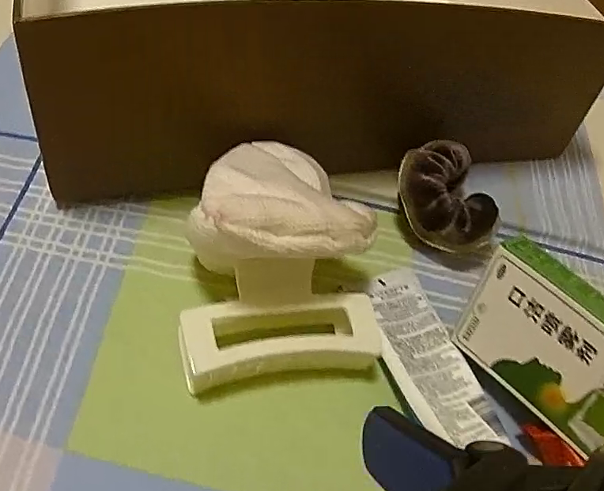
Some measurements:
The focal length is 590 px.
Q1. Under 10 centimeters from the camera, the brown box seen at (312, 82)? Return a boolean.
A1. False

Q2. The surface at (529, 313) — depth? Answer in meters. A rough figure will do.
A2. 0.25 meters.

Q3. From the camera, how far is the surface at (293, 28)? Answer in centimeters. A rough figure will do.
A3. 24 centimeters.

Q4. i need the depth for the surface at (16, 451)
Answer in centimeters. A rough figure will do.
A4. 22 centimeters.

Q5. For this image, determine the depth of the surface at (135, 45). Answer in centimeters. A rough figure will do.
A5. 23 centimeters.

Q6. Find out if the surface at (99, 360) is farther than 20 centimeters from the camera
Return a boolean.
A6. True

